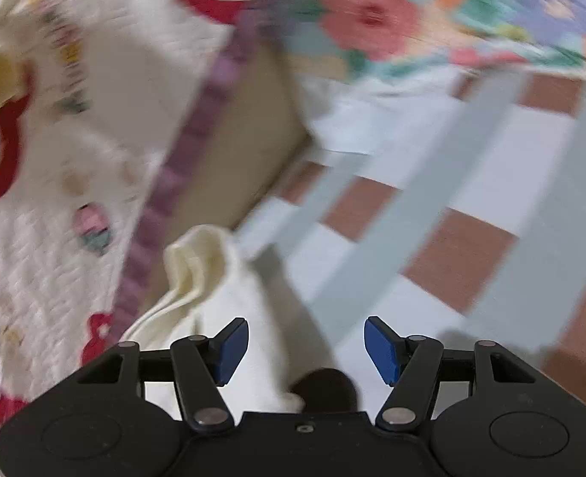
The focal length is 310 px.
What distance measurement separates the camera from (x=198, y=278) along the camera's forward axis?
430 mm

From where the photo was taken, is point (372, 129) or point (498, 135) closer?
point (498, 135)

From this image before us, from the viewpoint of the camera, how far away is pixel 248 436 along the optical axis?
2.02 inches

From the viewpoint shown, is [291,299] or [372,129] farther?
[372,129]

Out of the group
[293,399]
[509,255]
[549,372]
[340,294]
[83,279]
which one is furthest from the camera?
[83,279]

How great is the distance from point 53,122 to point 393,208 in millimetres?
479

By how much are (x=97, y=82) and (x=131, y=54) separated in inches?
2.47

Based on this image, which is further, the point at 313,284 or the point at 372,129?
the point at 372,129

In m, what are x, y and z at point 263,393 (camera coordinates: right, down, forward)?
(-0.027, 0.138, 0.257)

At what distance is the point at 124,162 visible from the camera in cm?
40.5

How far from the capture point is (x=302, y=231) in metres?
0.407

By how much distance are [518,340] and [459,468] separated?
0.185 meters

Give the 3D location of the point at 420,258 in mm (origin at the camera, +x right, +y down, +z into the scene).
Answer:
(113, 18, 265)

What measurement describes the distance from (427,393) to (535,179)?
25.8 cm

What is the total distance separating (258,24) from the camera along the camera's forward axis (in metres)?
0.367

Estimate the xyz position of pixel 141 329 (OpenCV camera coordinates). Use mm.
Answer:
(-236, 139, 436)

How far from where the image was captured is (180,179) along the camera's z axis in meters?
0.439

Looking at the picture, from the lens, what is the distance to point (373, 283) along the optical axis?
286mm

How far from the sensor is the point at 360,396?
0.227m

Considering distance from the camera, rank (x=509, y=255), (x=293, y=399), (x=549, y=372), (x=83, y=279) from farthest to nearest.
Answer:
1. (x=83, y=279)
2. (x=293, y=399)
3. (x=509, y=255)
4. (x=549, y=372)

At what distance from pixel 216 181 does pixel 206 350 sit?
0.406 meters

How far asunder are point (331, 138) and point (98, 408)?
46.5cm

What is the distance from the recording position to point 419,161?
1.093 ft
